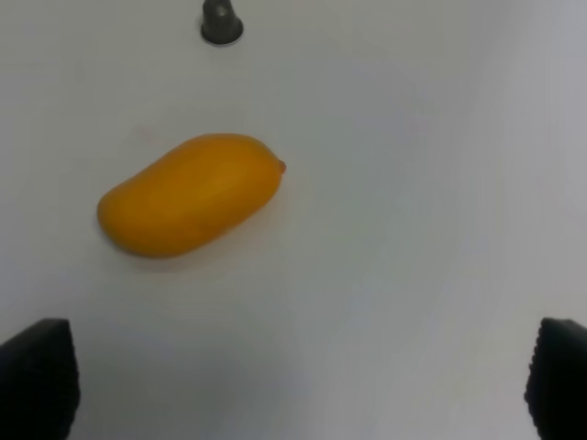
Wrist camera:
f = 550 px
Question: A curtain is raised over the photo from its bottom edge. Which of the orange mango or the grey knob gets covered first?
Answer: The orange mango

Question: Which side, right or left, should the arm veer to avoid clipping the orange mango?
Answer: Right

